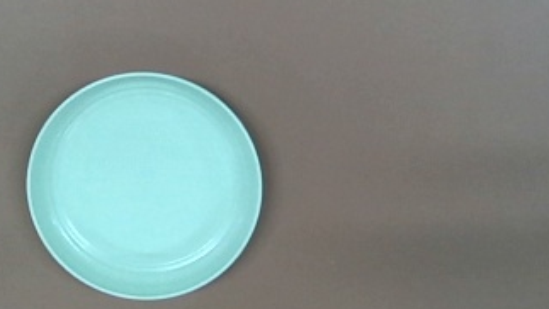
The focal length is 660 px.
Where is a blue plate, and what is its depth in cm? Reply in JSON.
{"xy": [143, 184], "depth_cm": 57.5}
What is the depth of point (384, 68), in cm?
56.2
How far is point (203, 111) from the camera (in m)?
0.56
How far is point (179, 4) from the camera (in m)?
0.55
